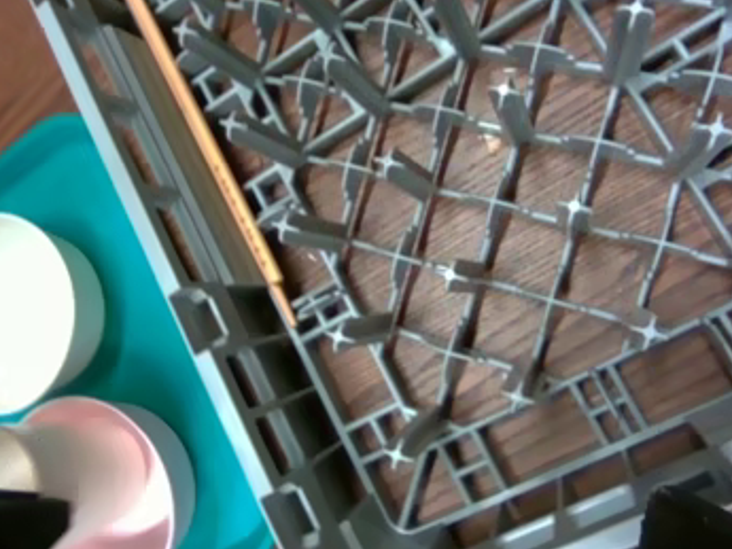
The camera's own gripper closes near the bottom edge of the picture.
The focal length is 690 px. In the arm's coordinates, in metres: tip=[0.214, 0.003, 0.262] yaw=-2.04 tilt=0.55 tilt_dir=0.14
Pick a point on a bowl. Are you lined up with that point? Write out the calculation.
Bowl: pixel (11, 293)
Where the gripper would land: (489, 346)
Offset right in the image: about -0.279 m
Offset up in the image: about 0.026 m
Image right, in the arm's axes = (cos(yaw), sin(yaw)) = (cos(-2.04), sin(-2.04)) = (-0.452, -0.892)
Image up, in the arm's axes = (-sin(yaw), cos(yaw)) = (0.892, -0.452)
Move = offset right * image right + offset up * image up = -0.279 * (-0.452, -0.892) + 0.026 * (0.892, -0.452) = (0.149, 0.237) m
New position = tip + move = (0.214, 0.003) + (0.149, 0.237) = (0.363, 0.240) m
Distance to move = sqrt(0.149^2 + 0.237^2) = 0.280 m
Lined up (within 0.02 m)? 0.280 >= 0.02, so no
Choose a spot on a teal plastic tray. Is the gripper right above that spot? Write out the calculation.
Teal plastic tray: pixel (45, 181)
Where the gripper would land: (489, 346)
Offset right in the image: about -0.286 m
Offset up in the image: about 0.099 m
Image right, in the arm's axes = (cos(yaw), sin(yaw)) = (cos(-2.04), sin(-2.04)) = (-0.452, -0.892)
Image up, in the arm's axes = (-sin(yaw), cos(yaw)) = (0.892, -0.452)
Move = offset right * image right + offset up * image up = -0.286 * (-0.452, -0.892) + 0.099 * (0.892, -0.452) = (0.218, 0.210) m
New position = tip + move = (0.214, 0.003) + (0.218, 0.210) = (0.432, 0.213) m
Distance to move = sqrt(0.218^2 + 0.210^2) = 0.303 m
Lined up (within 0.02 m)? 0.303 >= 0.02, so no
